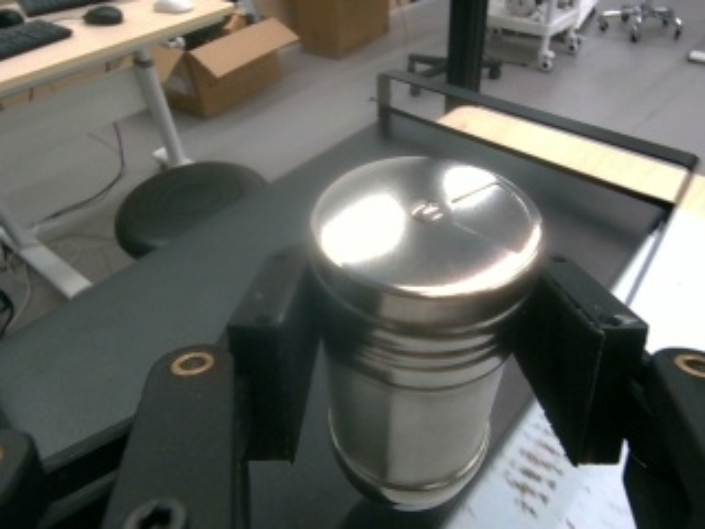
Prompt: Compare the depth of the spot at (609, 402) and the spot at (181, 62). Which is farther?
Response: The spot at (181, 62).

Prompt: I'm checking: the shiny steel canister near (419, 331) further than 4 inches from the camera? Write 1 for yes and 0 for no.
Response: 0

Prompt: Compute the depth of the spot at (503, 49) in camera coordinates.
Response: 104.7 inches.

Prompt: Find the distance between the spot at (503, 49) and the shiny steel canister near (419, 331).
Response: 117.7 inches.

Prompt: The spot at (532, 195) closer than 27 inches to the lens? Write 1 for yes and 0 for no.
Response: 1

Prompt: Estimate the distance between the camera and the spot at (58, 168).
Response: 77.8 inches.

Prompt: The spot at (547, 349) and the spot at (42, 300): which of them is farther from the lens?
Response: The spot at (42, 300).

Prompt: If you measured straight from the spot at (532, 195) to the spot at (547, 349) with a ruler, what would you get?
Response: 8.5 inches.

